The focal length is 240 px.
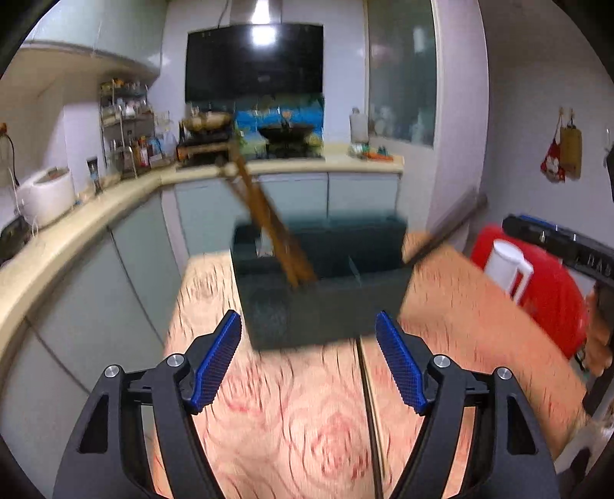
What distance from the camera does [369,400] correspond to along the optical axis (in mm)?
237

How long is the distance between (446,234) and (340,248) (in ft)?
0.427

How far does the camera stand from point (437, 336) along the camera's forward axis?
316mm

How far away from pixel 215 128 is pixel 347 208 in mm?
809

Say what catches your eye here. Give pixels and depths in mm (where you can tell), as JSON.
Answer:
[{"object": "rose-pattern cloth", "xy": [299, 429], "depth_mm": 209}, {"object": "dark green utensil holder", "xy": [322, 284]}, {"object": "dark thin stick", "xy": [370, 415], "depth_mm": 219}]

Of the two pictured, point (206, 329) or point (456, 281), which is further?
point (456, 281)

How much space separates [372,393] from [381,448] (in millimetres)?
76

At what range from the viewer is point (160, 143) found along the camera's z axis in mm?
1165

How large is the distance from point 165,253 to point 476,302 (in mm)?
1211

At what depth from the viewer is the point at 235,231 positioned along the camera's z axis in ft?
0.851

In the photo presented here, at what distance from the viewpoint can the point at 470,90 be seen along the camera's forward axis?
25.36 inches

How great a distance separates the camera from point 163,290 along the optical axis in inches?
37.46

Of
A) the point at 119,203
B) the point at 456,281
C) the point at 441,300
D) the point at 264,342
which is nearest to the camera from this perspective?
the point at 264,342

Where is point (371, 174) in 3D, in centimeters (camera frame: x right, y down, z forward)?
(31.9, -39.5, 108.6)

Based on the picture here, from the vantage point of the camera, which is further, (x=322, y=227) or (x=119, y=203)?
(x=119, y=203)

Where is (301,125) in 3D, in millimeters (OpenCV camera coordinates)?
(-26, -655, 1078)

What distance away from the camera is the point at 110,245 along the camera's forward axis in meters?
0.562

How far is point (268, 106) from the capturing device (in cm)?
130.2
